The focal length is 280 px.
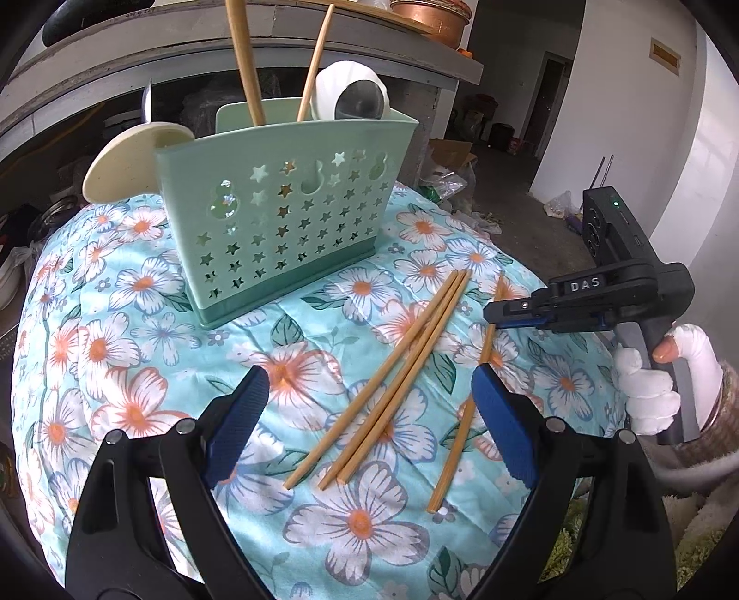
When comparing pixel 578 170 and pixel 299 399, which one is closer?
pixel 299 399

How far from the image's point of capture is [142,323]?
16.0cm

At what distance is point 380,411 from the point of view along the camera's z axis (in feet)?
0.55

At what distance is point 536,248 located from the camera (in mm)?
1506

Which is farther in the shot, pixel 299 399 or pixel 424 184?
pixel 424 184

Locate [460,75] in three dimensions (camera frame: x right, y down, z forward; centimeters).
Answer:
(23.0, -56.4, 54.6)

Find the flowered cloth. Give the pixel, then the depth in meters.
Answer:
[139, 369], 0.137 meters

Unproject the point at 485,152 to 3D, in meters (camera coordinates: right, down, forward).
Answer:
(1.581, -1.961, 3.355)

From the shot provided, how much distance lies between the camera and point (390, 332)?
217mm

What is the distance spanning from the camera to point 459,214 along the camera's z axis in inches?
46.93

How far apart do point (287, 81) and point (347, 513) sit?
0.74 m

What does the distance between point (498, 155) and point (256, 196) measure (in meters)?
4.21

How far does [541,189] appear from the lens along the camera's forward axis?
7.317 ft

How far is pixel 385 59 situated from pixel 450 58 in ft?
0.64

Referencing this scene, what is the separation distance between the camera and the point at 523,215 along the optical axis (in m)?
1.87

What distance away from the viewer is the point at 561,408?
18.0 cm

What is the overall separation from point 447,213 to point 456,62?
491 mm

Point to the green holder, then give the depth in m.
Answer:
(287,222), 0.183 m

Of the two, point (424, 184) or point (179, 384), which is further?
point (424, 184)
